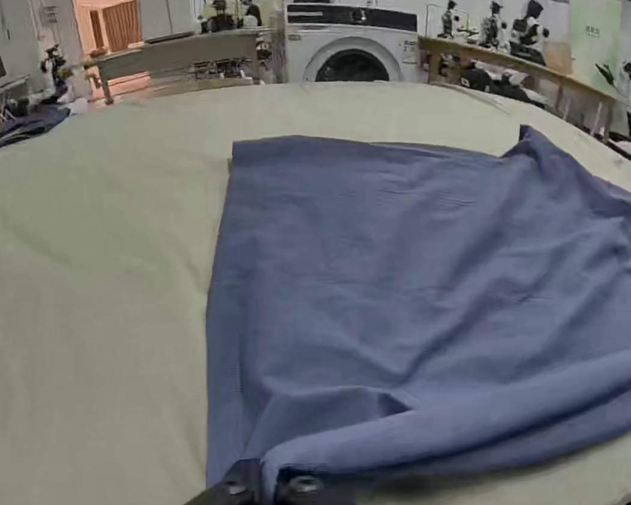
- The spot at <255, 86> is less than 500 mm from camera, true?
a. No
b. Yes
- a
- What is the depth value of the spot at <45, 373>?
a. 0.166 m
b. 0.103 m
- a
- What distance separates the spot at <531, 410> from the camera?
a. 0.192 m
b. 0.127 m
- b
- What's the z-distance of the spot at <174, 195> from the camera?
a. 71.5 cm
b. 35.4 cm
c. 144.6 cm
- b
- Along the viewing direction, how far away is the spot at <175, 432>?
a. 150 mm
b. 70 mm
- a
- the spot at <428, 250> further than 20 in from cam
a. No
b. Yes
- a
